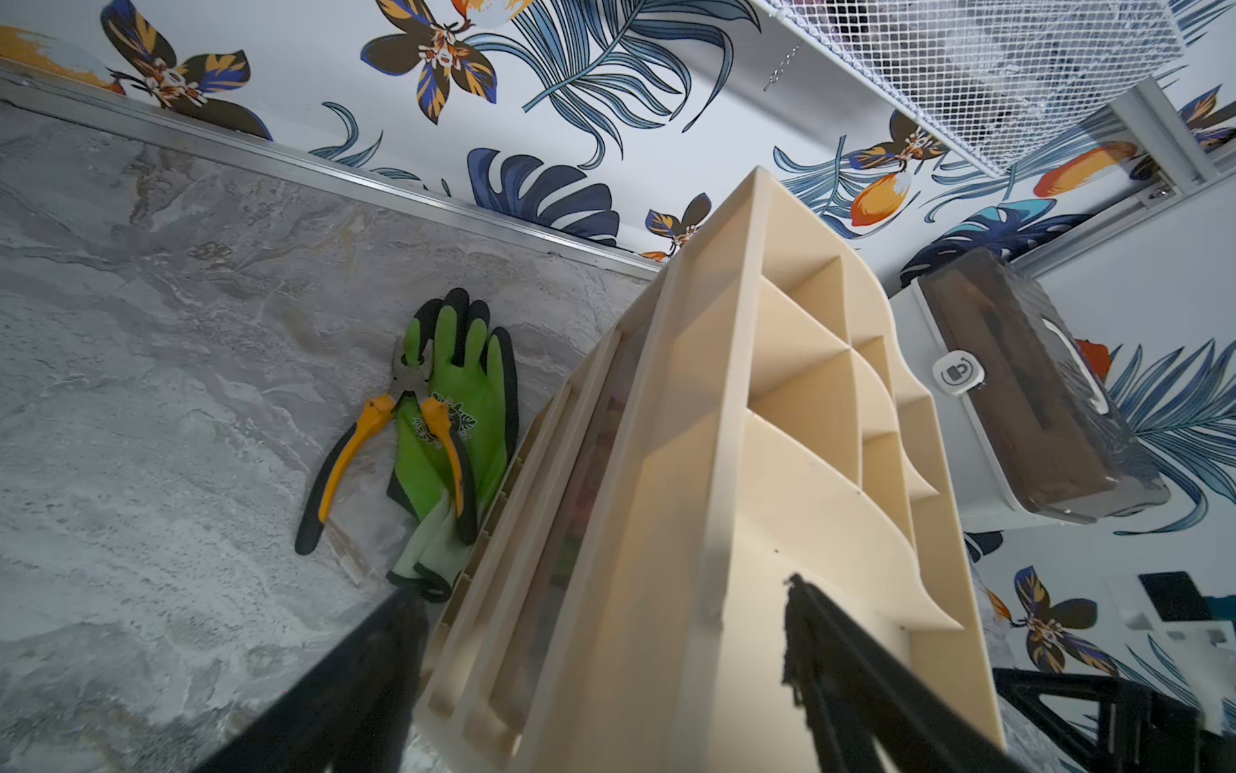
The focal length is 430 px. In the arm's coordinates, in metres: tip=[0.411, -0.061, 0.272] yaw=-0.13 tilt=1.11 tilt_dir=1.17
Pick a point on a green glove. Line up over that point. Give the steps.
Green glove: at (474, 358)
Spot straight below the gripper: (566, 618)
Offset right in the image: about -0.005 m
Offset up in the image: about 0.199 m
Image right, in the arm's axes = (cos(yaw), sin(yaw)) = (cos(-0.13), sin(-0.13)) = (0.992, -0.130)
Image up, in the arm's axes = (-sin(yaw), cos(yaw)) = (0.130, 0.992)
Move = offset right * image right + offset up * image up = -0.005 * (0.992, -0.130) + 0.199 * (0.130, 0.992) = (0.021, 0.198) m
Target = tip + move = (0.411, -0.061) + (0.021, 0.198) = (0.432, 0.137) m
Length of the move = sqrt(0.021^2 + 0.198^2) = 0.199 m
Lined up before the move (within 0.02 m)? 0.199 >= 0.02, so no
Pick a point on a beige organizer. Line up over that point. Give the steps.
Beige organizer: at (731, 455)
Spot straight below the gripper: (566, 618)
Offset right in the image: about 0.017 m
Offset up in the image: about 0.029 m
Image right, in the arm's axes = (cos(yaw), sin(yaw)) = (cos(-0.13), sin(-0.13)) = (0.992, -0.130)
Image up, in the arm's axes = (-sin(yaw), cos(yaw)) = (0.130, 0.992)
Move = offset right * image right + offset up * image up = 0.017 * (0.992, -0.130) + 0.029 * (0.130, 0.992) = (0.021, 0.027) m
Target = tip + move = (0.411, -0.061) + (0.021, 0.027) = (0.432, -0.034) m
Length of the move = sqrt(0.021^2 + 0.027^2) = 0.034 m
Lined up before the move (within 0.02 m)? 0.034 >= 0.02, so no
